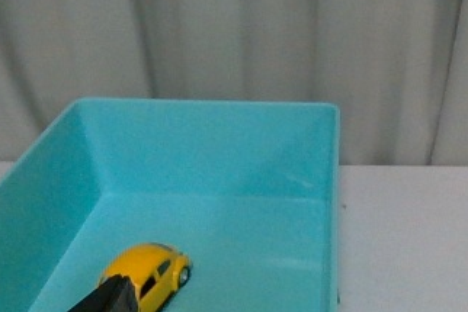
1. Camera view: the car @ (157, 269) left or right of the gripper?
left
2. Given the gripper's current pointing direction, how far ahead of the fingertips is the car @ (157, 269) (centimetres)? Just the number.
24.1
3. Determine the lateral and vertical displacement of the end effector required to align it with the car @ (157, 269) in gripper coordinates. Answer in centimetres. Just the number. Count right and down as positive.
-11.5, 20.6
